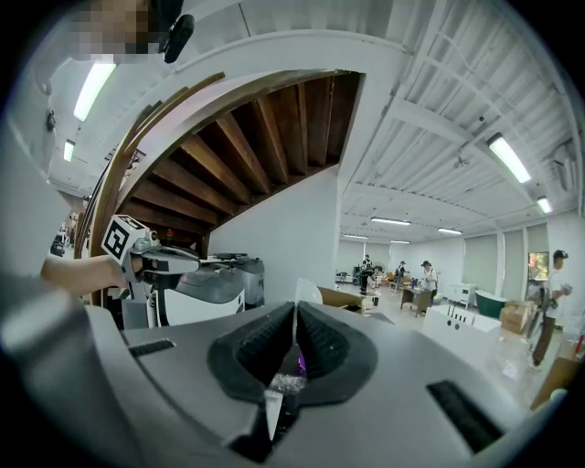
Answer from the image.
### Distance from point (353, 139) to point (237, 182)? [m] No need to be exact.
1.3

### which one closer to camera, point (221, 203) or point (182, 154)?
point (182, 154)

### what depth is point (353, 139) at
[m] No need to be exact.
1.1

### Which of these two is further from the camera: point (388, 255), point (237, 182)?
point (388, 255)

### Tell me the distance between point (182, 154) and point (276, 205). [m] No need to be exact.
1.2

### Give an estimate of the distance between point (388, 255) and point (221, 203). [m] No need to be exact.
5.5

